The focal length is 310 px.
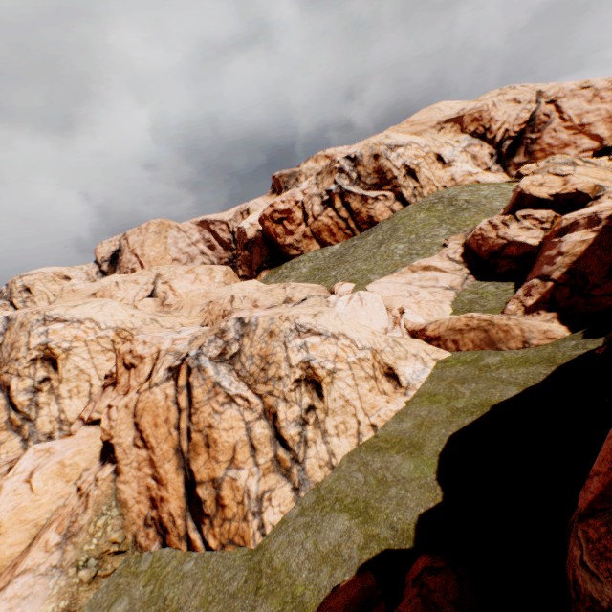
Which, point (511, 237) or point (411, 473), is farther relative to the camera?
point (511, 237)

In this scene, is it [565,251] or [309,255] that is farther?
[309,255]

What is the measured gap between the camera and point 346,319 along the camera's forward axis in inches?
682

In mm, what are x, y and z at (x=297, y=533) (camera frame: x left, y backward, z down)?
(285, -10719, 7955)

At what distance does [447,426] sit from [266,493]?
758 cm

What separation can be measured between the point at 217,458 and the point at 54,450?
11745 mm

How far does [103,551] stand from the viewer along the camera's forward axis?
43.6 feet

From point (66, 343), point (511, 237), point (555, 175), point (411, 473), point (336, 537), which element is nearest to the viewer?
point (336, 537)

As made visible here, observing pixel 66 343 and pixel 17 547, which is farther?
pixel 66 343

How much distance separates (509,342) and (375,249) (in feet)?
86.3

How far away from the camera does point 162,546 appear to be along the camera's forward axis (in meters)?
13.2

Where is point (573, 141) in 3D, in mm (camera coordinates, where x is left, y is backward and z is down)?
(-47630, -54531, -29396)

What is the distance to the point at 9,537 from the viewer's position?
14031 millimetres

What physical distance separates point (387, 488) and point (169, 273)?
153 ft

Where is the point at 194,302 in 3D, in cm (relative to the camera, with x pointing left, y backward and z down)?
(1460, -4009, -44)

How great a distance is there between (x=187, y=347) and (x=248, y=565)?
10012mm

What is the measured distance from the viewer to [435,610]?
6391mm

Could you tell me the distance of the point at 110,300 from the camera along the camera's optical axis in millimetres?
32969

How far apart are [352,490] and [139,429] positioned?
10358mm

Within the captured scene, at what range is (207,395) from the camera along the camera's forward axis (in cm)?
1358

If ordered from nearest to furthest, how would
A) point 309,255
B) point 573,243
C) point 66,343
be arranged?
point 573,243 < point 66,343 < point 309,255

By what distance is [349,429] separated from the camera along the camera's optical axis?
1368 centimetres

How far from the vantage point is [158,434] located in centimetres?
1420
